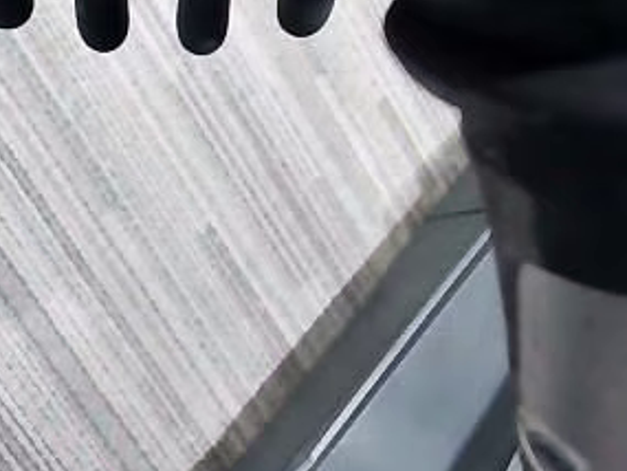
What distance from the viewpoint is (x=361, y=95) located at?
799 mm

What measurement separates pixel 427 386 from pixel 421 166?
0.344 metres

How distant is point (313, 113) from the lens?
741mm

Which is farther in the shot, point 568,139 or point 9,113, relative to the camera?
point 9,113

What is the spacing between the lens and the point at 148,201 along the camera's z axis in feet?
1.910

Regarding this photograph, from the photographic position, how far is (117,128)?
1.866 ft

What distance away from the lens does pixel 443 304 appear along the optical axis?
0.612m

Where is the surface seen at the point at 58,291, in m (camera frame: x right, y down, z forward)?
(-0.202, 0.045, 0.514)

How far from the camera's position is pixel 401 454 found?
0.548 metres

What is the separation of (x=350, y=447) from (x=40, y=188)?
1.013 feet

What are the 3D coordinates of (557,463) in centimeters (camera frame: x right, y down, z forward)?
(2.9, 2.8, 9.3)

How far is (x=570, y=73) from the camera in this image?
0.200 ft

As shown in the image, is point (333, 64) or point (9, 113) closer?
point (9, 113)

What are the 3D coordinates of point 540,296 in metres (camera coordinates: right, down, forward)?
(0.024, 0.006, 0.080)

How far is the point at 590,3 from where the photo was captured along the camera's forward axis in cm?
5.6

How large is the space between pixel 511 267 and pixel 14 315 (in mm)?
478

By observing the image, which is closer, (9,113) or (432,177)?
(9,113)

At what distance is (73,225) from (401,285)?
33.3cm

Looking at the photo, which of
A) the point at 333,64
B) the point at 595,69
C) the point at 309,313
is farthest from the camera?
the point at 333,64

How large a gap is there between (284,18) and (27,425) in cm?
41.8

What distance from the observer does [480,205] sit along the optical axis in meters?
0.762

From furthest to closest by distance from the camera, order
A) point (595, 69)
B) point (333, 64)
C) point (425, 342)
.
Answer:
1. point (333, 64)
2. point (425, 342)
3. point (595, 69)

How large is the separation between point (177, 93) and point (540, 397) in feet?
1.881
